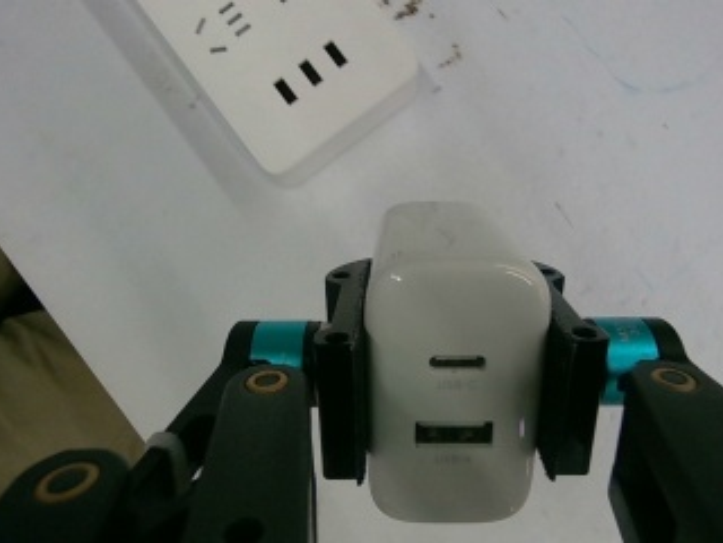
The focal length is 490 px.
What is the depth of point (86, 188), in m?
0.25
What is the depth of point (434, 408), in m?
0.09
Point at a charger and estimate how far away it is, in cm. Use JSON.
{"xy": [457, 385], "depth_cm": 8.3}
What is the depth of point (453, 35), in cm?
24.8
